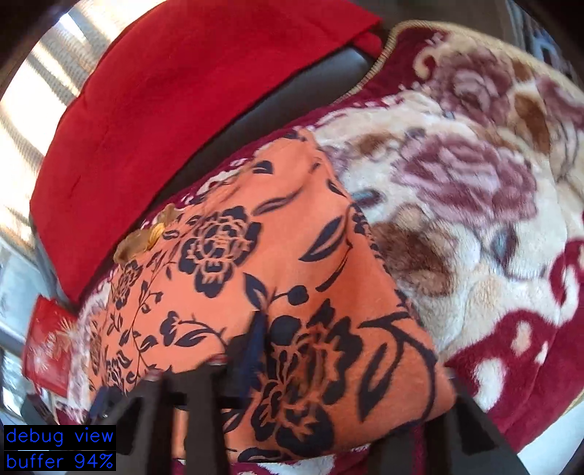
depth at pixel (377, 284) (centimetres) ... 8.8
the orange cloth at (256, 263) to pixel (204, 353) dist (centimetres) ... 6.5
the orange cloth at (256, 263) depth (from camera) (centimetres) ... 13.6
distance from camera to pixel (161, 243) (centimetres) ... 22.6
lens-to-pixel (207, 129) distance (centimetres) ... 34.5
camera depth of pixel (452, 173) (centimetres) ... 13.8
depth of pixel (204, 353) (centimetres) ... 11.8
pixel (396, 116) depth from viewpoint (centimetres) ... 21.8
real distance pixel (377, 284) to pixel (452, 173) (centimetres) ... 13.1
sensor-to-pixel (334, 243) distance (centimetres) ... 11.9
